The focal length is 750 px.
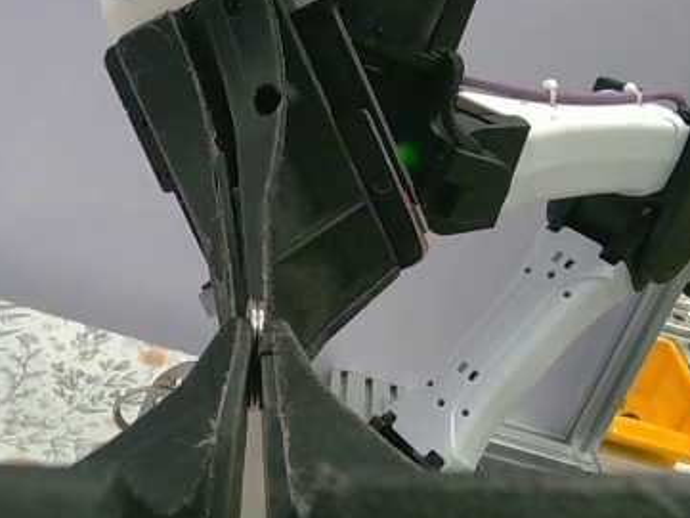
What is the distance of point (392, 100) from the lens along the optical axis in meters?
0.325

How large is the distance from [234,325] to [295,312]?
51 mm

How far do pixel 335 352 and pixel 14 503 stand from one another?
2.859 feet

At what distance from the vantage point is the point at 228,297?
172 millimetres

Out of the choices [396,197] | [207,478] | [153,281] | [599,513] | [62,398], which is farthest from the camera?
[153,281]

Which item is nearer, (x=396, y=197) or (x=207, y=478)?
(x=207, y=478)

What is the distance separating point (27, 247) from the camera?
841 millimetres

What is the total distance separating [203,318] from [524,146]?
1.859 ft

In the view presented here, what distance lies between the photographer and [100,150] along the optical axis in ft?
2.580

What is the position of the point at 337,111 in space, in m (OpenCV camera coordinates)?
(-0.003, -0.045, 0.229)

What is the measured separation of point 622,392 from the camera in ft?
2.847

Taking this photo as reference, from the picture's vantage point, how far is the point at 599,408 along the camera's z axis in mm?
879

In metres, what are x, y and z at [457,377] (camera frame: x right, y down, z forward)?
(0.079, 0.084, 0.542)

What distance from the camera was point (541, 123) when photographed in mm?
395

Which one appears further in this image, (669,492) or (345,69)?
(345,69)

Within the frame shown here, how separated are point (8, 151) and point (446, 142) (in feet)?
2.083

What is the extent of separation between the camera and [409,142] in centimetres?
33.0

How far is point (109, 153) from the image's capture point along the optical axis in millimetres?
794

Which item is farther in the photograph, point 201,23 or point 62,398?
point 62,398

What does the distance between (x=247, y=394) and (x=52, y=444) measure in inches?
23.13

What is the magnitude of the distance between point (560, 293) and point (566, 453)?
0.410 m

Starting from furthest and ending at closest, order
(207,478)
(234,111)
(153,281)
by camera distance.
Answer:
(153,281) → (234,111) → (207,478)

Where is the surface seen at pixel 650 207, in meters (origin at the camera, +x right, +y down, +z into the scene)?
(0.202, -0.035, 0.517)
